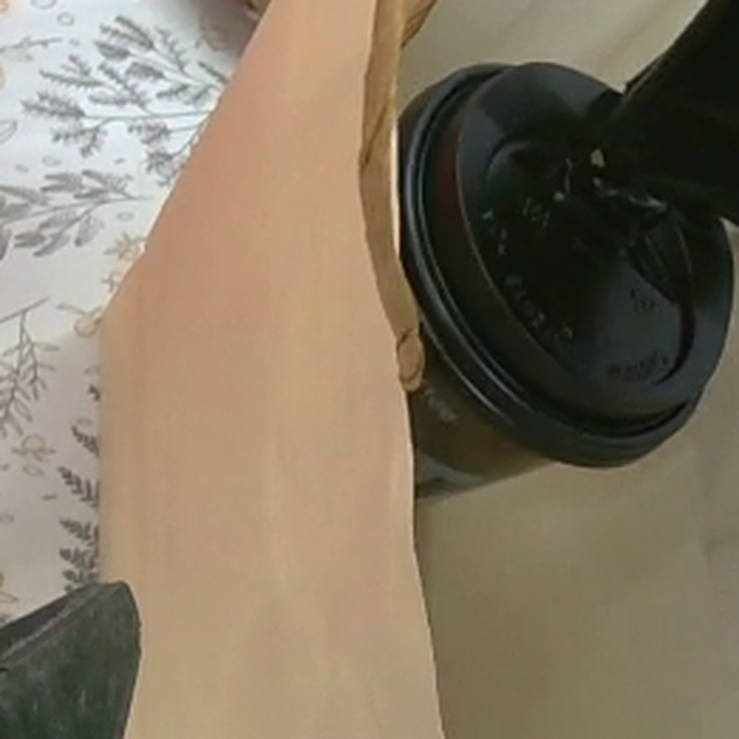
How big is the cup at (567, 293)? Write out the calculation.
Actual size: about 8.8 cm
Opposite edges: (559, 65), (574, 467)
Size in pixels = sqrt((574 - 559)^2 + (467 - 65)^2) = 402 px
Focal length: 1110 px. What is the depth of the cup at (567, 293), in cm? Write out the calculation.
Distance from the camera = focal length * actual size / size in pixels = 1110 * 8.8 / 402 = 24.3 cm
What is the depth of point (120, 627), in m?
0.14
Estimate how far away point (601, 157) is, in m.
0.24
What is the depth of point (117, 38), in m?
0.51
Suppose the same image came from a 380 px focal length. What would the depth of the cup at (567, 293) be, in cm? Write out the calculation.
Distance from the camera = focal length * actual size / size in pixels = 380 * 8.8 / 402 = 8.3 cm
